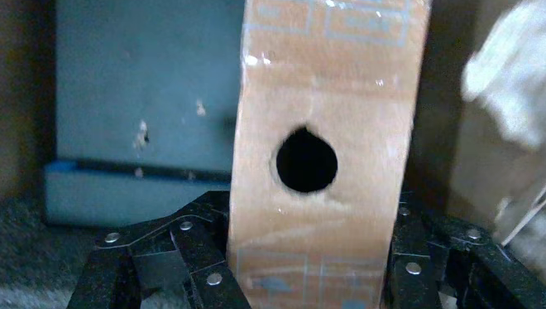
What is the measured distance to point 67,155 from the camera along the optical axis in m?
0.266

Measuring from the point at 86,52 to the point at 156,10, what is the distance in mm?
56

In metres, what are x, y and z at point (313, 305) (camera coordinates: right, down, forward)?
(0.013, 0.048, 0.114)

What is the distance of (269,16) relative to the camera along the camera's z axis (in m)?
0.099

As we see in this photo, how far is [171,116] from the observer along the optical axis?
26.2 centimetres

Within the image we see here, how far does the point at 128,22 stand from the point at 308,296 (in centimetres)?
21.9

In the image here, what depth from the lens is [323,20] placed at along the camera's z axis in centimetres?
9.9

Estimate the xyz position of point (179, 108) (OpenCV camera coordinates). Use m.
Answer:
(-0.066, -0.032, 0.261)

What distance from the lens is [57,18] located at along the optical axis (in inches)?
9.85

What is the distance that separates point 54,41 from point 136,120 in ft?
0.240

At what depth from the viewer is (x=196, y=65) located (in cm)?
25.5

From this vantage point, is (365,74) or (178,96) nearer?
(365,74)

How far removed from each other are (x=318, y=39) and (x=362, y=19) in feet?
0.044

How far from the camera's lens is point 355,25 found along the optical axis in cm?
9.8

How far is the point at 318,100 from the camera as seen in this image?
102mm

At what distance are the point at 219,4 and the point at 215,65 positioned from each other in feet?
0.133

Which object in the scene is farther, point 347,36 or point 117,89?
point 117,89

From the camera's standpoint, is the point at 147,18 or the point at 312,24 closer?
the point at 312,24

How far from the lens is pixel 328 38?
9.9 centimetres

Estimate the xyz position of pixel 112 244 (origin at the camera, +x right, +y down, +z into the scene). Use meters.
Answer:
(-0.047, 0.026, 0.108)
